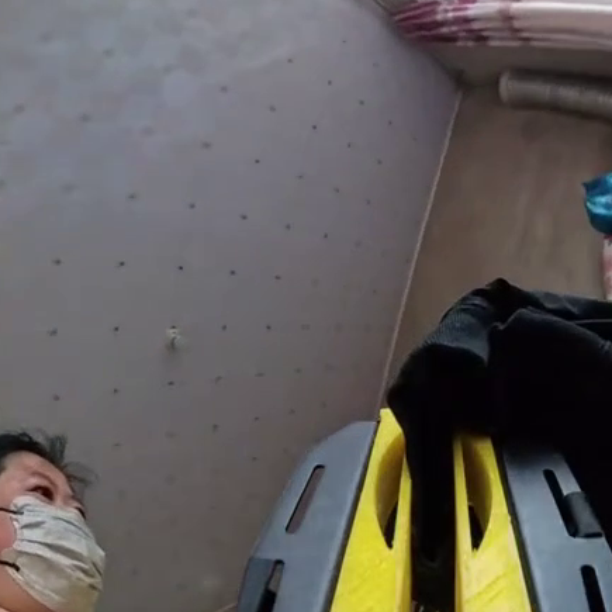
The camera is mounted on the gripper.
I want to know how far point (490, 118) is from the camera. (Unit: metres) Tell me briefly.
2.54 m.
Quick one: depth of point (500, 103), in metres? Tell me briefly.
Estimated at 2.49 m.
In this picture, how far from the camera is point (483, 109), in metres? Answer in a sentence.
Point (483, 109) sits about 2.59 m away.
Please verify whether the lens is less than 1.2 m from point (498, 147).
no
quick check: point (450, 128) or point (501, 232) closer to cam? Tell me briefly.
point (501, 232)
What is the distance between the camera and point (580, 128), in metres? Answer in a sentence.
It's about 2.02 m away.
